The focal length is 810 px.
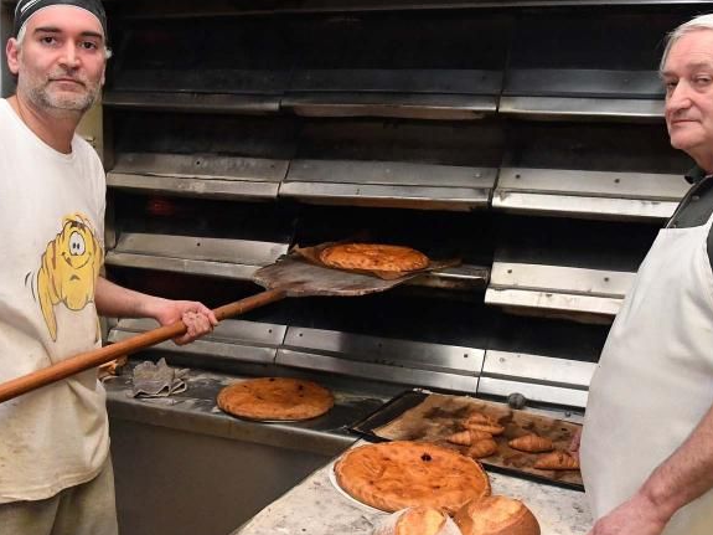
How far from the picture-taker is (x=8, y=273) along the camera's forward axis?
172cm

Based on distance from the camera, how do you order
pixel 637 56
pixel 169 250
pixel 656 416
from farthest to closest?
1. pixel 169 250
2. pixel 637 56
3. pixel 656 416

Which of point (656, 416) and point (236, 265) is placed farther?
point (236, 265)

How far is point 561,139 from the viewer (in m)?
2.55

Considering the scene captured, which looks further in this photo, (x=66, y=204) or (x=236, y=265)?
(x=236, y=265)

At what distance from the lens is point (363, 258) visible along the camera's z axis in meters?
2.49

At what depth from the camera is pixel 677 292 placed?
1.66 meters

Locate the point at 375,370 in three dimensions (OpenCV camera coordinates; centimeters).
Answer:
(6, 34, 270)

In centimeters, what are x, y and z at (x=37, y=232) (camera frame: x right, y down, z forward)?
(-72, -8, 178)

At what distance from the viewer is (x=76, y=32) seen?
72.4 inches

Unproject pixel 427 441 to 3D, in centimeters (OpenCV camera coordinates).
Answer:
(19, 47, 219)

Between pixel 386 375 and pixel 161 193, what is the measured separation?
1.00 m

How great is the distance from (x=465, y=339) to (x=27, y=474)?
146 cm

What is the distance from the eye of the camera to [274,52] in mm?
2838

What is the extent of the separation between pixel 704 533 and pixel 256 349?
160cm

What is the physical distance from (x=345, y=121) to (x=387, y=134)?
158 mm

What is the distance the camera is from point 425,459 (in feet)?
6.60

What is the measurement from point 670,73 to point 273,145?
4.87 feet

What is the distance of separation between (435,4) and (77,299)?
1.29 m

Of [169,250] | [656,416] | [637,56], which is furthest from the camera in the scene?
[169,250]

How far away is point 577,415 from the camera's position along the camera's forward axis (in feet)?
8.02

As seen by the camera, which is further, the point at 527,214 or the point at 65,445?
the point at 527,214

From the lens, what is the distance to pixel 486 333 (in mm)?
2690
